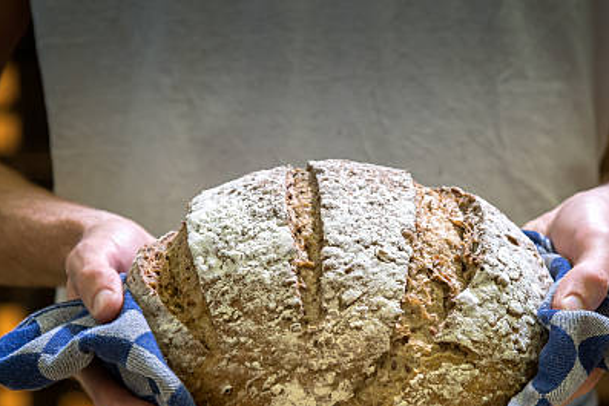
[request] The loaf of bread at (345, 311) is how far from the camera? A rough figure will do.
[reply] 84 centimetres, roughly.
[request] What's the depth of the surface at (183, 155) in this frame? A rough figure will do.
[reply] The depth is 105 centimetres.
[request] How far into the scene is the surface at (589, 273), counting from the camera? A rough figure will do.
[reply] Its depth is about 85 centimetres.
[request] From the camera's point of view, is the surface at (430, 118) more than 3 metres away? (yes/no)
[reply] no
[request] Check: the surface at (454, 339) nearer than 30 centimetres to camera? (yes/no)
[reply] no
